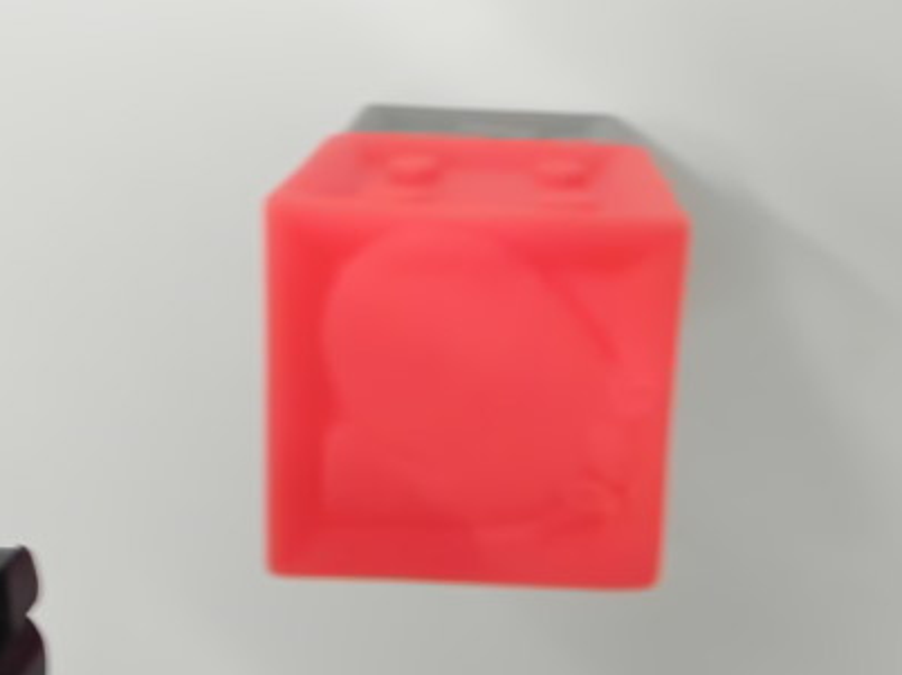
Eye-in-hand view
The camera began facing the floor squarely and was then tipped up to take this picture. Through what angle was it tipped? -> 19°
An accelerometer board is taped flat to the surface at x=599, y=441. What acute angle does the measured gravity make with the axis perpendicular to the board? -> 3°
